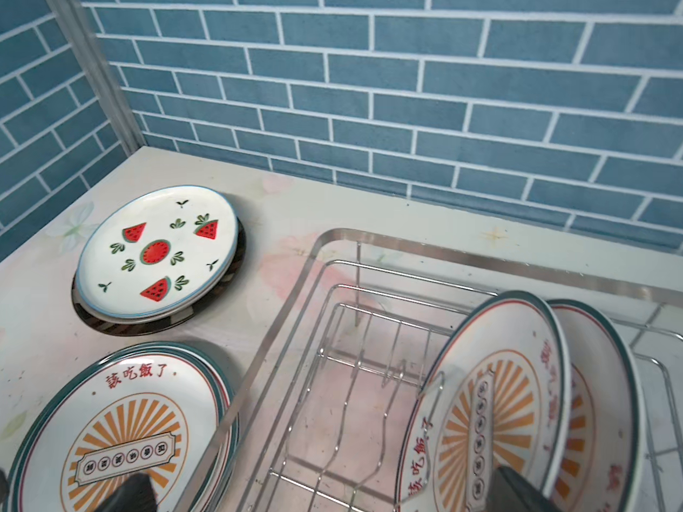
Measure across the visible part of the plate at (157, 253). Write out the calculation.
Physical span ≈ 20.7 cm
Opposite edges: (78, 291), (235, 217)
Span in pixels = √((235 − 78)² + (291 − 217)²) = 174 px
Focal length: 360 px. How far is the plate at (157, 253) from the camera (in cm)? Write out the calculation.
Distance from the camera = focal length × physical span ÷ span in pixels = 360 × 20.7 ÷ 174 = 42.8 cm
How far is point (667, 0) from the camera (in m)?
0.317
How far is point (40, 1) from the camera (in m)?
0.562
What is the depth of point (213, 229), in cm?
48.3
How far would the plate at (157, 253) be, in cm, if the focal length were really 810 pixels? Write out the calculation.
Distance from the camera = focal length × physical span ÷ span in pixels = 810 × 20.7 ÷ 174 = 96.4 cm
